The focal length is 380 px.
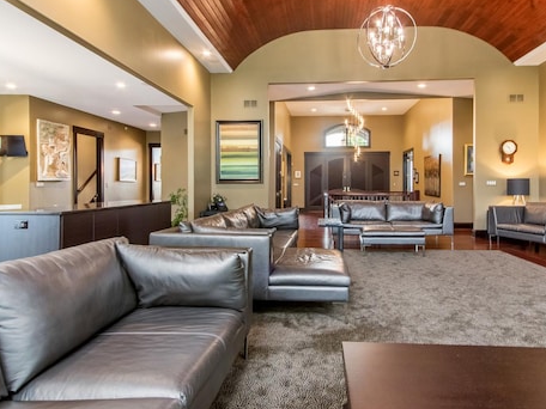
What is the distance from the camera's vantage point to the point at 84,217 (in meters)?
4.22

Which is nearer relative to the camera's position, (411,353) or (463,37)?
(411,353)

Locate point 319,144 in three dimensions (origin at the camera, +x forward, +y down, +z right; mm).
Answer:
(14524, -2348, 1825)

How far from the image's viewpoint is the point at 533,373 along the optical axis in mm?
1328

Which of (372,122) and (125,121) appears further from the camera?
(372,122)

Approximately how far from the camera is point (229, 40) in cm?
693

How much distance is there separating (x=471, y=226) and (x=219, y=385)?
9254 mm

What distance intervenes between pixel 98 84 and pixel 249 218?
3.03 meters

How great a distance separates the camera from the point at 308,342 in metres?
2.61

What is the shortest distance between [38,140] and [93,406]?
7094 millimetres

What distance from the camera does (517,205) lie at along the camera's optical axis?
283 inches

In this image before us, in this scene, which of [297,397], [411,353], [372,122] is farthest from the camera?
[372,122]

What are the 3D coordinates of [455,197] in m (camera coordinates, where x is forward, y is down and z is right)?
(9.21, -0.17, 4.66)

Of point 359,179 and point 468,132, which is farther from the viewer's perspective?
point 359,179

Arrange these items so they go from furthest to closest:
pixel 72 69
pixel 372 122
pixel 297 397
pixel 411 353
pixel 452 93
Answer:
1. pixel 372 122
2. pixel 452 93
3. pixel 72 69
4. pixel 297 397
5. pixel 411 353

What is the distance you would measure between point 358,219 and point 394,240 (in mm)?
1444

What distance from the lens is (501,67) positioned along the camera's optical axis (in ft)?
24.1

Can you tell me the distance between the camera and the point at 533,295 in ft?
11.7

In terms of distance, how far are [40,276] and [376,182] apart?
13792 mm

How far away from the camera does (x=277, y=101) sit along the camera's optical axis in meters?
9.56

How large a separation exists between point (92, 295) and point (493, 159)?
7.91 meters

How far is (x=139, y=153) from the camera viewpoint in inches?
418

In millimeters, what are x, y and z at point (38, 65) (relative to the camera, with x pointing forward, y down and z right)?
(5070, -1772, -2950)
